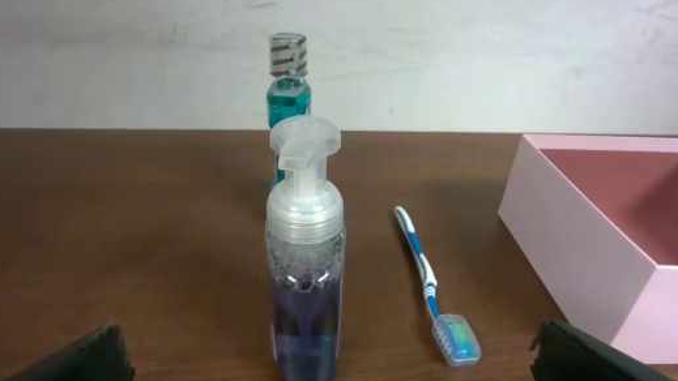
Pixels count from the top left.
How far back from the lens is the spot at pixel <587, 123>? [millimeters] 660
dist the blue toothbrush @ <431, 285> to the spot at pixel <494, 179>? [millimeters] 225
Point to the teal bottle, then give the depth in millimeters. <288, 84>, 358 millimeters
